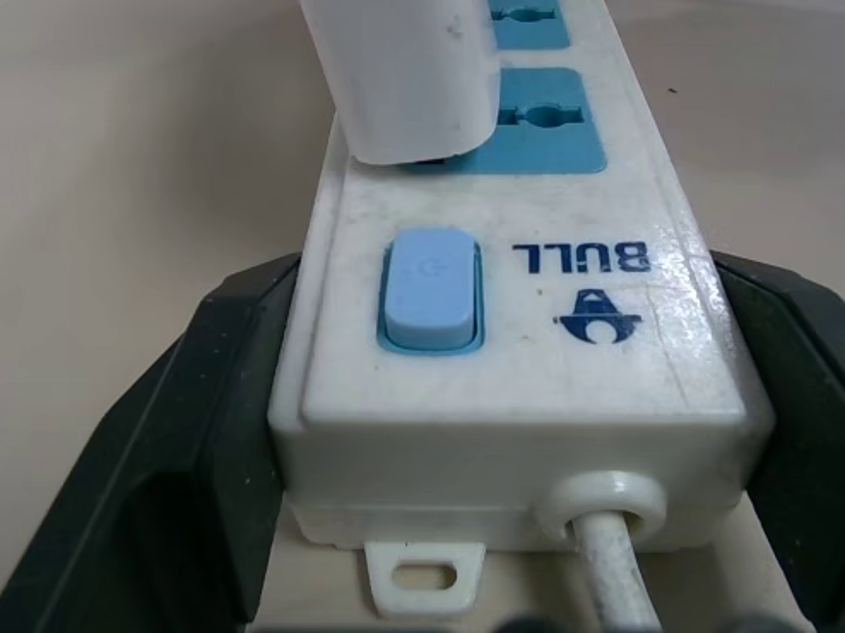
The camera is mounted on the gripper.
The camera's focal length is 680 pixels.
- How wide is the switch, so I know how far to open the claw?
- 0.4 inches.
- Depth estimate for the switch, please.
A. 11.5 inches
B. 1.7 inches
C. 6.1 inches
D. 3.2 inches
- D
